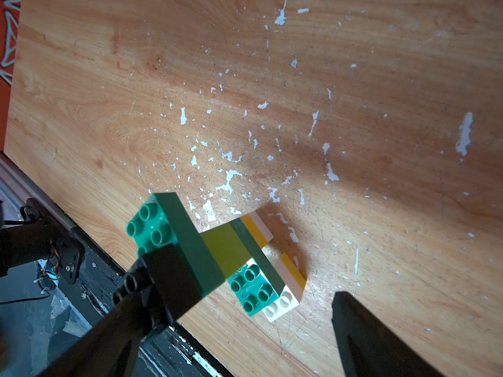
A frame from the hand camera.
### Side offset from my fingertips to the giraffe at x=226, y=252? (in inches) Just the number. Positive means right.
-0.4

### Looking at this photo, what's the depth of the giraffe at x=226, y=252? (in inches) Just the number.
5.7

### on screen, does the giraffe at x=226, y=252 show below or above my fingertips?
above

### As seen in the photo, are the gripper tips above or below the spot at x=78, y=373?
above

